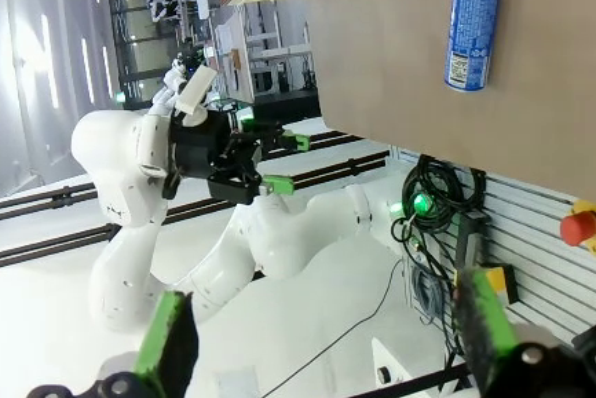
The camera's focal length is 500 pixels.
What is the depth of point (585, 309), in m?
0.65
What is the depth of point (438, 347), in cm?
144.6
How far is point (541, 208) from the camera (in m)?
0.73
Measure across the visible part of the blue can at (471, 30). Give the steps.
Physical size ≈ 4.9 cm
Endpoints: (450, 29), (493, 33)
Apparent size = √((493 − 450)² + (33 − 29)²) = 43 px
